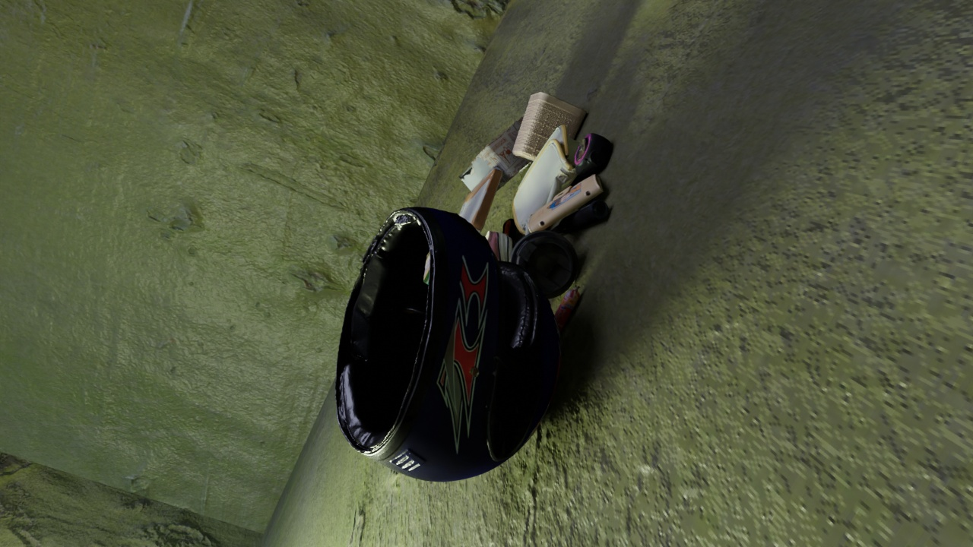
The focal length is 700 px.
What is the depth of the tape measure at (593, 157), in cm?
102.1
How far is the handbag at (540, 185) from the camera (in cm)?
111.0
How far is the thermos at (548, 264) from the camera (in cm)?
97.8
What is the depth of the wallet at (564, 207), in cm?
99.7
